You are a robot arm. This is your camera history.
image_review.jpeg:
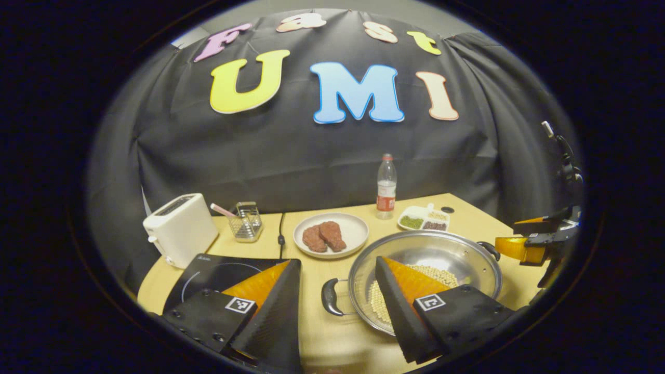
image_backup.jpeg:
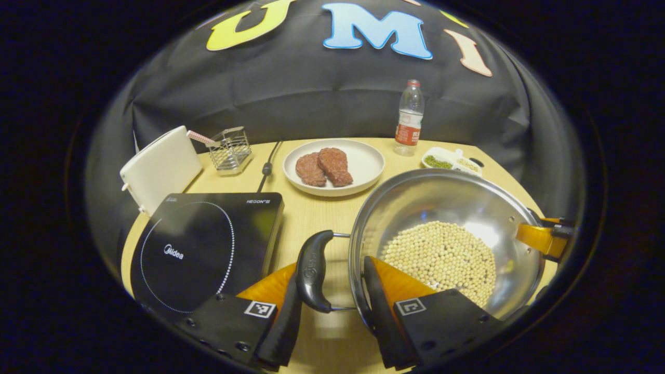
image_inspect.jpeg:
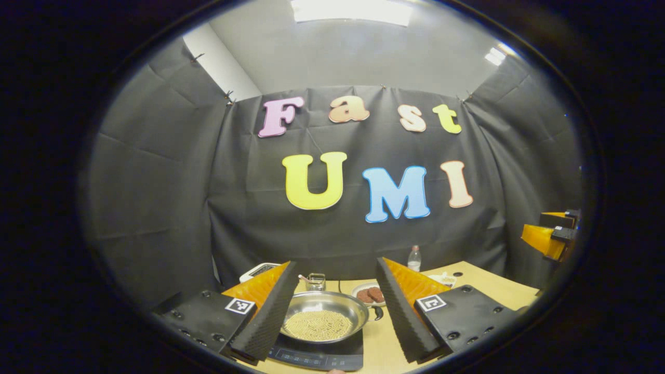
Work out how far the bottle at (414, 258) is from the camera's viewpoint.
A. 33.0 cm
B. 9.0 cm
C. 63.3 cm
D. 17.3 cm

C. 63.3 cm

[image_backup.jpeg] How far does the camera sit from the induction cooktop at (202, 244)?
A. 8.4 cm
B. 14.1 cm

B. 14.1 cm

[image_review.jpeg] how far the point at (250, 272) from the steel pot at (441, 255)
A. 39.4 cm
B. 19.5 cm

A. 39.4 cm

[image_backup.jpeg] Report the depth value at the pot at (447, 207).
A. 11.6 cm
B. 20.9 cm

B. 20.9 cm

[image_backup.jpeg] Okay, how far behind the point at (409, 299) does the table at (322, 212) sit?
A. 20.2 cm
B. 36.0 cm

A. 20.2 cm

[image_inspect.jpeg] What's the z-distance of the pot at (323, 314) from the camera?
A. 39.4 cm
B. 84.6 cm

A. 39.4 cm

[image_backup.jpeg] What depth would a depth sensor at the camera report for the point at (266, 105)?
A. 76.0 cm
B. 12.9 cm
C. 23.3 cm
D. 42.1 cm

D. 42.1 cm

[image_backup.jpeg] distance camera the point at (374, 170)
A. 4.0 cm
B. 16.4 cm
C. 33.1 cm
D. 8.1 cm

C. 33.1 cm

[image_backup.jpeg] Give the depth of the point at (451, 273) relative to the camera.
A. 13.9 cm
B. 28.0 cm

A. 13.9 cm

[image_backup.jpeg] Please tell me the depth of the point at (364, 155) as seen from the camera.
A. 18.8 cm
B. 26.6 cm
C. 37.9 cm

C. 37.9 cm

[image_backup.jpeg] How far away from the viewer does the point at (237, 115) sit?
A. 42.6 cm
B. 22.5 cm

A. 42.6 cm

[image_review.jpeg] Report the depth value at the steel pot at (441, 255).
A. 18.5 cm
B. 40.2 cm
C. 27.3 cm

C. 27.3 cm

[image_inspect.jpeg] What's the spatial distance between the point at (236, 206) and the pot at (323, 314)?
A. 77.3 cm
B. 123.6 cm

A. 77.3 cm

